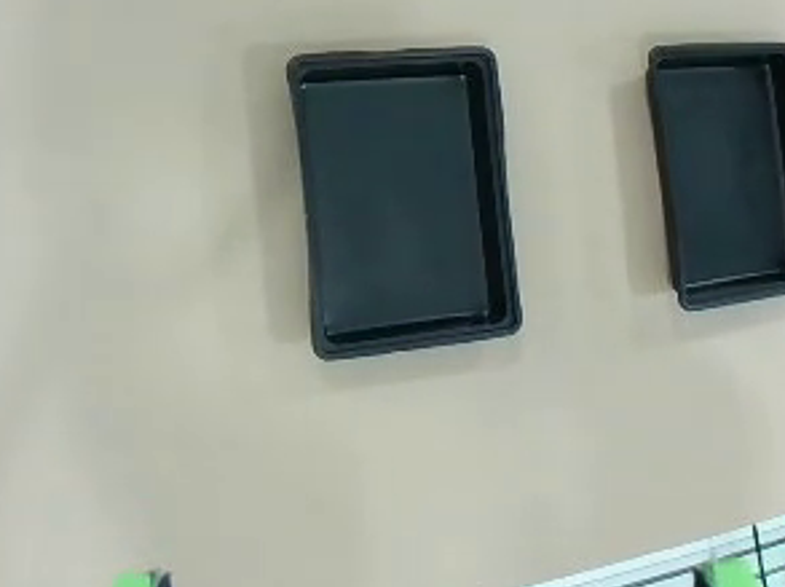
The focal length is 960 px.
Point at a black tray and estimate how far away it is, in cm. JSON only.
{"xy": [400, 143], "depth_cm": 63.2}
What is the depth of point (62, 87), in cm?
56.7
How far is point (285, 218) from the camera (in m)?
0.613
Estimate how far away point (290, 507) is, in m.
0.621
